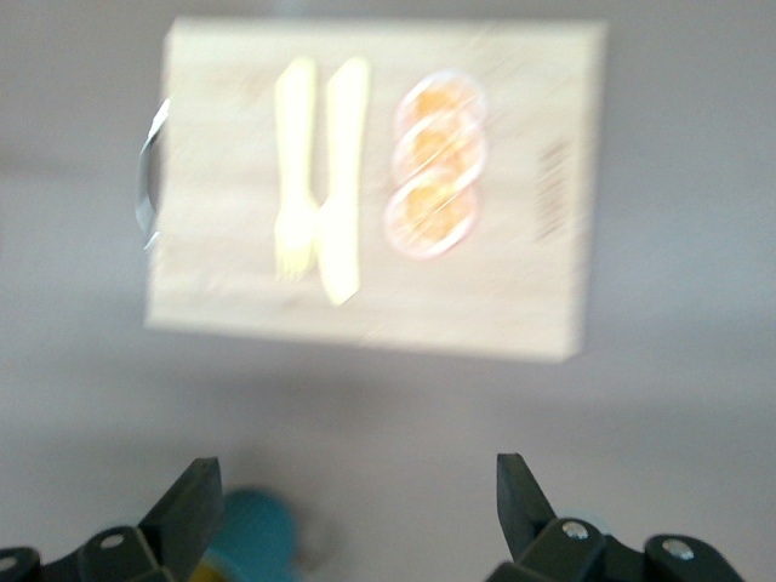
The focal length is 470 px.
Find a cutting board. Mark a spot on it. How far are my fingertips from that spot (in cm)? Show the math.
Where the fingertips would meet: at (360, 463), depth ≈ 16.4 cm
Cutting board: at (502, 296), depth ≈ 34.4 cm
Forward = object depth - fingertip depth = 34.4 - 16.4 = 18.0 cm
Right of the fingertips ≈ 9.3 cm
Down from the fingertips ≈ -5.7 cm
Total distance = √(forward² + right² + down²) = √(18.0² + 9.3² + (-5.7)²) = 21.0 cm
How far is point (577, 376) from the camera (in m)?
0.353
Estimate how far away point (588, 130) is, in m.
0.341
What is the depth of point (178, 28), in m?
0.377
